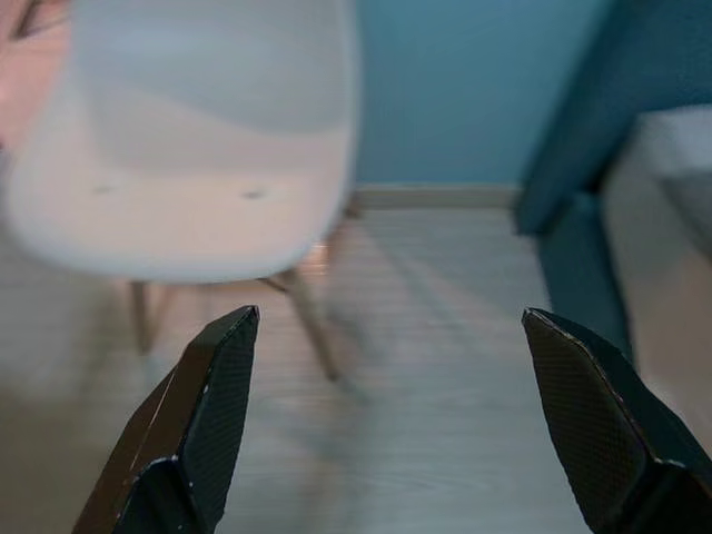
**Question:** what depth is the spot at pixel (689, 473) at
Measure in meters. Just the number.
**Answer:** 0.062

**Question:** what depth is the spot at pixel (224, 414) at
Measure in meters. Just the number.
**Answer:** 0.084

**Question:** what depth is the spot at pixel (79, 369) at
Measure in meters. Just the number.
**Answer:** 0.822

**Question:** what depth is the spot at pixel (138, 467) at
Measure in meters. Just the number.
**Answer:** 0.064

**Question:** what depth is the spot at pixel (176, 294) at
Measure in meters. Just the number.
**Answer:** 0.895

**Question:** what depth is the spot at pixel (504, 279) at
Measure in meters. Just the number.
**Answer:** 0.912

